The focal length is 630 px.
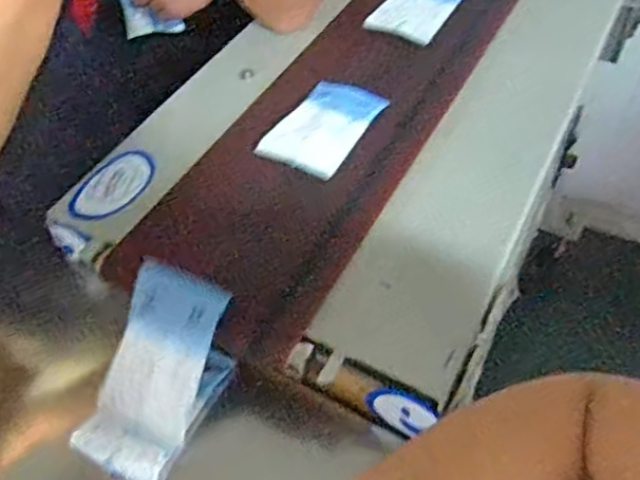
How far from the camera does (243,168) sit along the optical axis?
0.63 meters

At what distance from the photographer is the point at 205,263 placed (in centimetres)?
60.9

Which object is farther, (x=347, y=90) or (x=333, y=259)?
(x=347, y=90)

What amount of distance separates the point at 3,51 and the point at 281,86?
33.2 cm

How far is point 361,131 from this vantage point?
2.134 feet

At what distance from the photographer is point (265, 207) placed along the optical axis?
0.61 meters

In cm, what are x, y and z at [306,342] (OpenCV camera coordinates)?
(-1.1, 8.2, 51.9)

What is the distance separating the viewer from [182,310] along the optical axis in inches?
20.83

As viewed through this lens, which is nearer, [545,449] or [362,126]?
[545,449]

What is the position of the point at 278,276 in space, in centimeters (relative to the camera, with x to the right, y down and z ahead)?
(-4.0, 3.4, 61.1)

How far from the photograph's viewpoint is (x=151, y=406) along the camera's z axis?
531 mm

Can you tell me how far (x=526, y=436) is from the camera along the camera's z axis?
0.36 meters

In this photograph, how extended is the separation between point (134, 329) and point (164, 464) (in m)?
0.11

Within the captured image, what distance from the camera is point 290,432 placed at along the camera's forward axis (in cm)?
61.3

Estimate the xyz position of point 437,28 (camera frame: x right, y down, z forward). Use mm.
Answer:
(144, -260, 758)

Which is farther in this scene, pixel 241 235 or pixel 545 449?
pixel 241 235

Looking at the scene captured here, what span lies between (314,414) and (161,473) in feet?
0.49

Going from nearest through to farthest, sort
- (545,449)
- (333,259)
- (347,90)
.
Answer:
(545,449) < (333,259) < (347,90)

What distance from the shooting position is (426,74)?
2.389ft

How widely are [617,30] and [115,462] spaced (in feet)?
3.17

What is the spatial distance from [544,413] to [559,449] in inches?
0.80

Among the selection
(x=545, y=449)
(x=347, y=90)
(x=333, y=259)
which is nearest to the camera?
(x=545, y=449)

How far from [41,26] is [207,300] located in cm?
25.5
